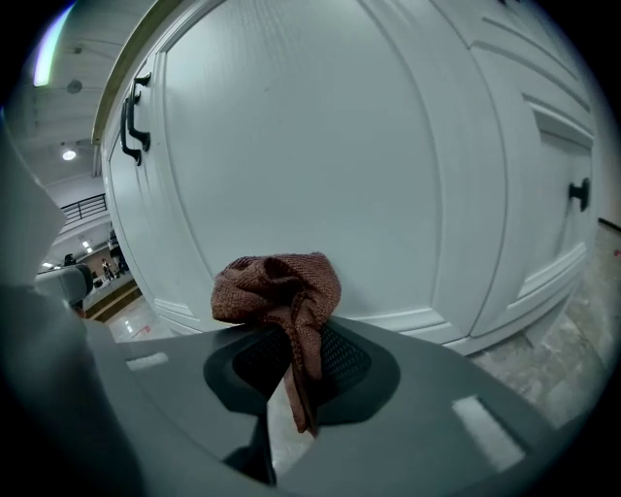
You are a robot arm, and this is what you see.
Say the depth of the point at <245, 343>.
Close to 2.4 inches.
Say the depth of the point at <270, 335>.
Close to 3.0 inches.
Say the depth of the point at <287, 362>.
Close to 3.6 inches.
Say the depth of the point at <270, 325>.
Close to 3.2 inches.
